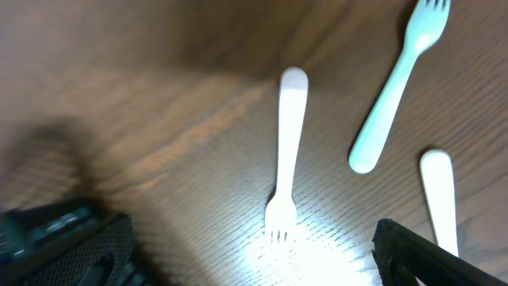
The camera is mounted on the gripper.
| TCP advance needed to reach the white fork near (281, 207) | 10.6 cm |
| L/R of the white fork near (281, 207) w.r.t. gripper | right |
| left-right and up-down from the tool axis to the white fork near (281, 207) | 2.5 cm right and 7.2 cm down |
